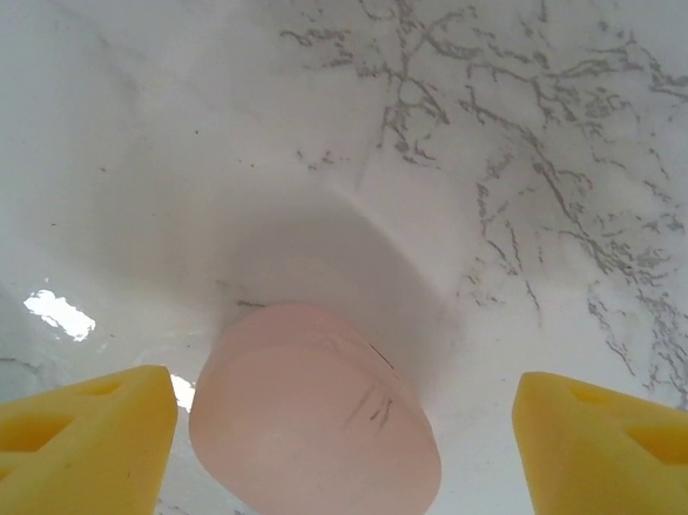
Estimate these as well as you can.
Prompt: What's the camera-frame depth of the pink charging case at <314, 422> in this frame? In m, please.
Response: 0.087

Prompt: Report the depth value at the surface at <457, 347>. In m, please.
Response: 0.117

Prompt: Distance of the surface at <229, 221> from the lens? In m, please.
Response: 0.100

